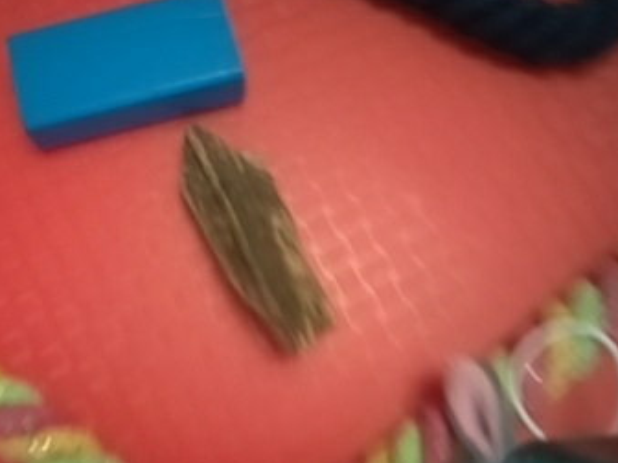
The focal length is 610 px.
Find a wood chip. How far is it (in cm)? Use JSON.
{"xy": [230, 193], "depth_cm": 15.9}
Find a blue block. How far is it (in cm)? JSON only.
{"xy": [157, 59], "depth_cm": 16.3}
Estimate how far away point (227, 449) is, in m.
0.16
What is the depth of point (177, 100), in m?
0.17
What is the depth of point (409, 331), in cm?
17.0
